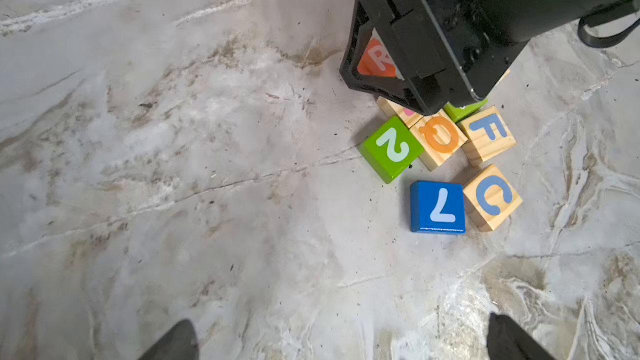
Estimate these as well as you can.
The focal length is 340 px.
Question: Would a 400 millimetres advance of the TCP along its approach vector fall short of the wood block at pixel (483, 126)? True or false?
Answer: false

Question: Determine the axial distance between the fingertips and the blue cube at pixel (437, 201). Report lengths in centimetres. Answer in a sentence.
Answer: Depth-wise, along the approach, the blue cube at pixel (437, 201) lies in front of the fingers by 10.8 centimetres.

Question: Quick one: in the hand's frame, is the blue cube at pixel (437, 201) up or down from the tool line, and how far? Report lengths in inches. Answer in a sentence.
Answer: The up/down move of the end effector in its own frame that lines it up with the blue cube at pixel (437, 201) is 1.4 inches down.

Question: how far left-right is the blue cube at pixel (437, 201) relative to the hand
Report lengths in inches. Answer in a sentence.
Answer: For the fingers to line up with the blue cube at pixel (437, 201), the hand should shift 2.2 inches right.

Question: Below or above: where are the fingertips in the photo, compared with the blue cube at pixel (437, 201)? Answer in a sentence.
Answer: The fingertips appear below the blue cube at pixel (437, 201) in the photo.

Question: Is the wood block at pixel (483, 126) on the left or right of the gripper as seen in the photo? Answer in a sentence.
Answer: Aligning the TCP with the wood block at pixel (483, 126) requires a shift to the right.

